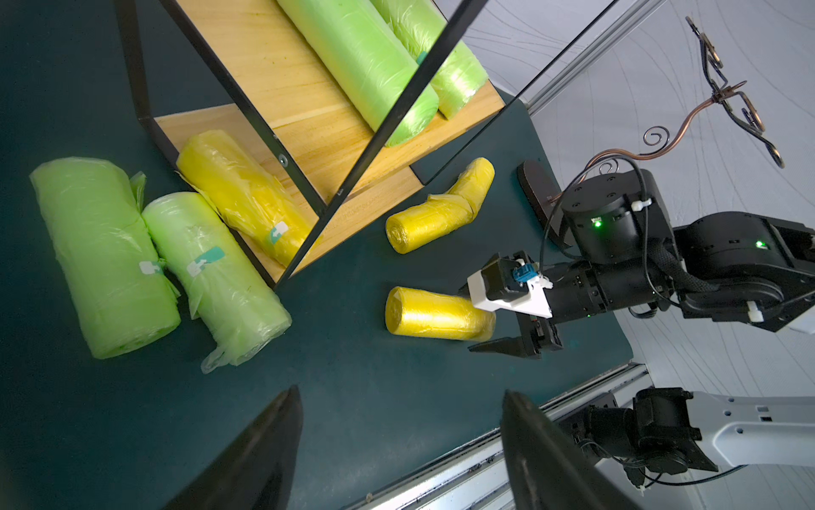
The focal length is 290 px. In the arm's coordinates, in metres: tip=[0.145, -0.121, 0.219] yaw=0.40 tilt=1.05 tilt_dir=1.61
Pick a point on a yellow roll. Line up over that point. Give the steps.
Yellow roll: at (425, 314)
Going straight down, the gripper lands at: (279, 407)
Offset right in the picture: about 0.132 m
Offset up in the picture: about 0.085 m
Picture right, in the arm's axes = (cos(yaw), sin(yaw)) = (cos(0.40), sin(0.40)) = (0.921, 0.389)
Picture up, in the arm's axes = (-sin(yaw), cos(yaw)) = (-0.389, 0.921)
Move = offset right * picture right + offset up * picture up = 0.132 * (0.921, 0.389) + 0.085 * (-0.389, 0.921) = (0.089, 0.130) m
Goal = tip + move = (0.145, -0.121) + (0.089, 0.130) = (0.234, 0.009) m
Length of the move = sqrt(0.089^2 + 0.130^2) = 0.158 m
Lined up already (within 0.02 m)? 0.158 >= 0.02, so no
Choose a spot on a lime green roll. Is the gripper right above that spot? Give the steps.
Lime green roll: at (369, 62)
Going straight down, the gripper lands at: (279, 407)
Offset right in the picture: about -0.018 m (measured in the arm's xy plane; from this camera angle, the point appears right of the landing spot)
Offset up in the picture: about 0.174 m
Picture right, in the arm's axes = (cos(yaw), sin(yaw)) = (cos(0.40), sin(0.40)) = (0.921, 0.389)
Picture up, in the arm's axes = (-sin(yaw), cos(yaw)) = (-0.389, 0.921)
Move = offset right * picture right + offset up * picture up = -0.018 * (0.921, 0.389) + 0.174 * (-0.389, 0.921) = (-0.084, 0.153) m
Goal = tip + move = (0.145, -0.121) + (-0.084, 0.153) = (0.061, 0.032) m
Length of the move = sqrt((-0.084)^2 + 0.153^2) = 0.175 m
Lined up (within 0.02 m)? 0.175 >= 0.02, so no
